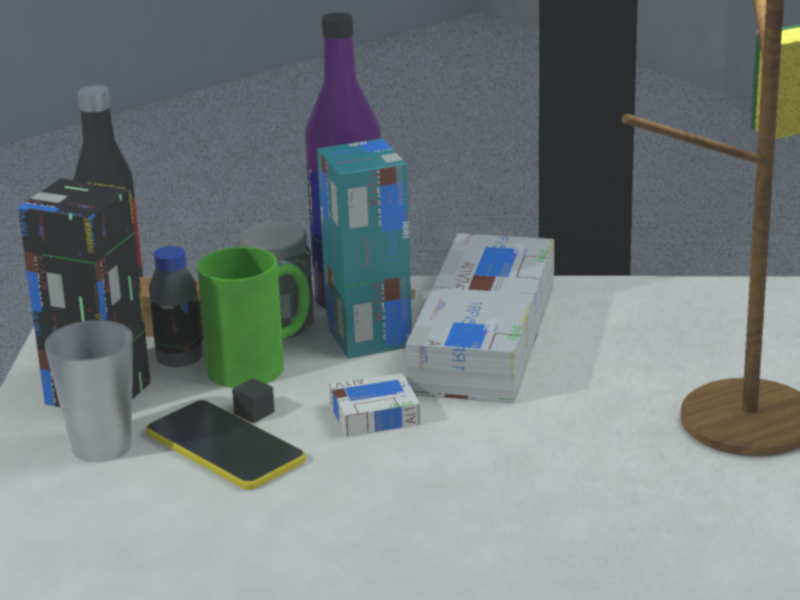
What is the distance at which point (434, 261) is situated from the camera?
13.194ft

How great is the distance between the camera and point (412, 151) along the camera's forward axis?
4606 millimetres

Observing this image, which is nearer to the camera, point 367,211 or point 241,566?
point 241,566

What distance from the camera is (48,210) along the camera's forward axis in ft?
5.303

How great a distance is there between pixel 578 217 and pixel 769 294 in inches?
68.80

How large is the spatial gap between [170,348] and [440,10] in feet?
12.721

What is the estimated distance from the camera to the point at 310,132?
1.803m

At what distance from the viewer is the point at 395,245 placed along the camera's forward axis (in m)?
1.743

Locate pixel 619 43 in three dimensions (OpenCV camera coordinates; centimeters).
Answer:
(41.4, -48.4, 345.1)

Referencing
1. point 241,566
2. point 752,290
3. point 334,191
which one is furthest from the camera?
point 334,191

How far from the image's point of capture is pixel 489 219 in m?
4.215

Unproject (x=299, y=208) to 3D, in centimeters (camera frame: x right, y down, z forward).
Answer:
(-23.7, -21.5, 430.7)

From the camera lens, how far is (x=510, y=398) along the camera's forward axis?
5.542 feet

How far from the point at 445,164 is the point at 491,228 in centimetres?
40.4

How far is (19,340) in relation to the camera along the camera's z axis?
3.746m

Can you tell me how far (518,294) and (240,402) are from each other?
0.295 meters

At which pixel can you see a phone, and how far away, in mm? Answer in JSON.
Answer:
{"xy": [226, 444], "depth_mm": 1626}

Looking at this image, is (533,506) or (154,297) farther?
(154,297)

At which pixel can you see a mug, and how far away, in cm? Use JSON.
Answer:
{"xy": [245, 314], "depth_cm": 169.9}
